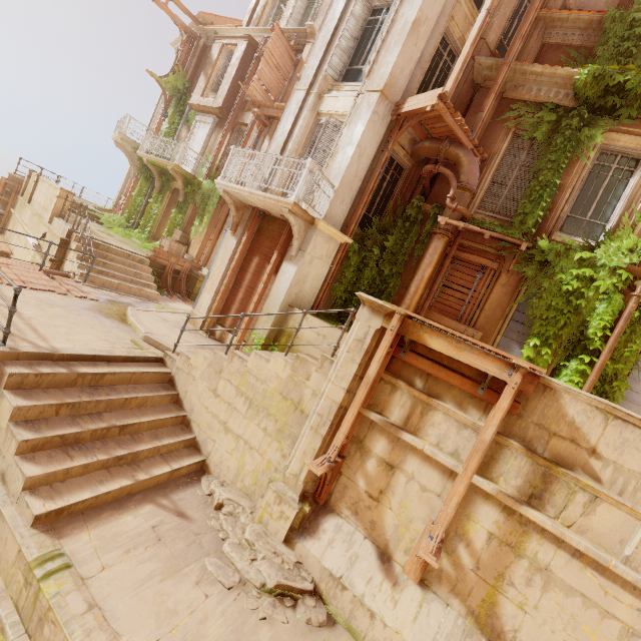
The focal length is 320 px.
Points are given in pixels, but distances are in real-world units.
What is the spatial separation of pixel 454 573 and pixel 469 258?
7.82m

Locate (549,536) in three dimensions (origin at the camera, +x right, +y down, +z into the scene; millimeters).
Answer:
(2971, 2802, 4160)

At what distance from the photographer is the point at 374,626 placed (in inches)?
179

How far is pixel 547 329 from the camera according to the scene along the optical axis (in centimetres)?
844

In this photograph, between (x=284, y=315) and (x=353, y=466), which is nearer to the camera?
(x=353, y=466)

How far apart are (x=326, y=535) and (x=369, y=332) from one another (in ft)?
11.1

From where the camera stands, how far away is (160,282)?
47.1 ft

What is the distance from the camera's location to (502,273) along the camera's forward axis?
9.28 metres

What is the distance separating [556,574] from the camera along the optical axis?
13.4 ft

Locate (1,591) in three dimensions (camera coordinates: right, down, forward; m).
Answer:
(-3.90, 3.31, 3.91)

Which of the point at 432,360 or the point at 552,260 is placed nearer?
the point at 432,360

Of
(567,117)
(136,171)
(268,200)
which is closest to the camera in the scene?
(268,200)

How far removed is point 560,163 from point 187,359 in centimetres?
1111

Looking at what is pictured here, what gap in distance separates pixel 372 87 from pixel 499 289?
6719 mm

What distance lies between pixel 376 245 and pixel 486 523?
753 cm

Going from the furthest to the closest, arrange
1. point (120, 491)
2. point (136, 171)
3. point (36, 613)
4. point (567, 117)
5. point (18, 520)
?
point (136, 171) → point (567, 117) → point (120, 491) → point (18, 520) → point (36, 613)

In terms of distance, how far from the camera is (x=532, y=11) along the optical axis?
8.91 metres

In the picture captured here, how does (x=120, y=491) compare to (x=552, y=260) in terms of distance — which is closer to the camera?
(x=120, y=491)

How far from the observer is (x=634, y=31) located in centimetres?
1017

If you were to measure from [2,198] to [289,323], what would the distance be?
20.1 meters

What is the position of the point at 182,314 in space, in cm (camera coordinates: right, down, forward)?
(-493, -20, 1147)

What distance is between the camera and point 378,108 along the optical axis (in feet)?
28.9

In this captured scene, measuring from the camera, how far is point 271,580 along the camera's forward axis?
471 cm
